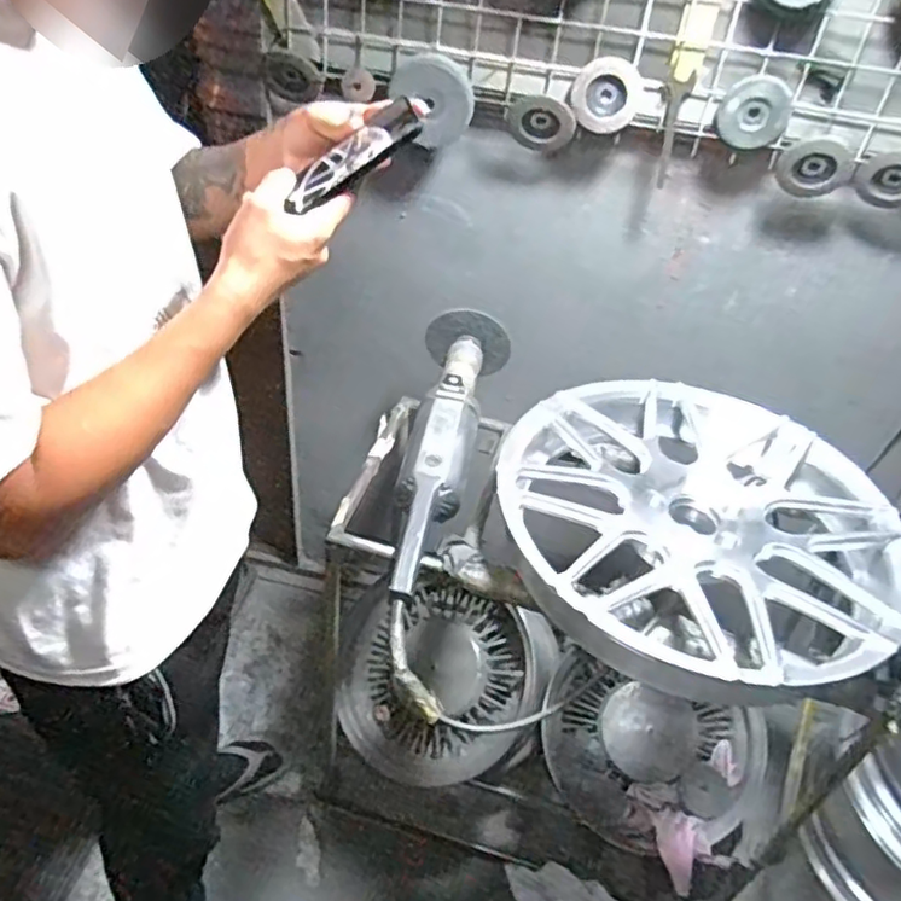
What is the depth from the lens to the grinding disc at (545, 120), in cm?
100.4
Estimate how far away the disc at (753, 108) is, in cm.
93.8
